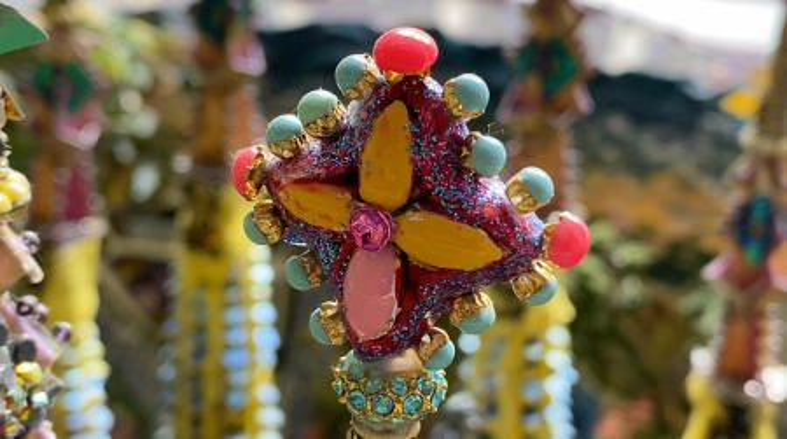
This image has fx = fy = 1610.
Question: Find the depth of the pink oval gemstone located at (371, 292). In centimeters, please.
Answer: 21.9 centimeters

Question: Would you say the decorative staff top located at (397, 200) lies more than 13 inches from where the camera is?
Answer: no

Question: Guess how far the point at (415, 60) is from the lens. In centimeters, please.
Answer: 21.0 centimeters

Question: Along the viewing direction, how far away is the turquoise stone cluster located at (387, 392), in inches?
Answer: 8.9 inches

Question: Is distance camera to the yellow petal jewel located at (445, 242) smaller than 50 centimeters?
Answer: yes

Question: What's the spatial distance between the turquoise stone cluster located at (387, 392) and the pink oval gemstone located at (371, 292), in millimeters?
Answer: 15 millimeters

